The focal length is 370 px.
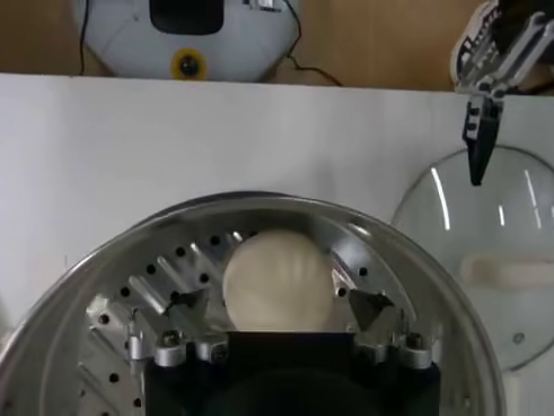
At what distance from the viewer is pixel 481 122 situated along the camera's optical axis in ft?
0.97

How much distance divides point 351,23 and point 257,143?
935 mm

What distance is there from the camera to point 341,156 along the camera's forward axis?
0.43 metres

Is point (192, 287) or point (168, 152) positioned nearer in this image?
point (192, 287)

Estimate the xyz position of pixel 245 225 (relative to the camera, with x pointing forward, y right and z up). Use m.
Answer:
(0.263, -0.023, -0.012)

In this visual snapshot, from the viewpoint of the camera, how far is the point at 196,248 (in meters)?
0.26

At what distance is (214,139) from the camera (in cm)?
39.8

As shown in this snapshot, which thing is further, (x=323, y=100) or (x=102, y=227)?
(x=323, y=100)

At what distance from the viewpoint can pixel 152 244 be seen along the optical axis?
0.25 metres

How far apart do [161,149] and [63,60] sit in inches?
32.06

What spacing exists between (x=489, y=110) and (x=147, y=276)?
28.6 cm

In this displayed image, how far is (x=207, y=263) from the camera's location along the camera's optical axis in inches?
10.17

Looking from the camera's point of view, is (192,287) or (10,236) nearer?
(192,287)

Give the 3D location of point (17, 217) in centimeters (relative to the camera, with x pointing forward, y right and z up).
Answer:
(35.9, -26.1, -1.0)

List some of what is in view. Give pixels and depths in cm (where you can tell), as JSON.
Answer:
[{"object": "pale baozi", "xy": [278, 278]}, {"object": "perforated tray", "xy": [113, 340], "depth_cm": 24.8}]

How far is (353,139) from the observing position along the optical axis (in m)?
0.43

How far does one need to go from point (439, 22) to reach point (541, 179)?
0.94 metres

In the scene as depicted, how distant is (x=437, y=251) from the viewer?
45.5 centimetres
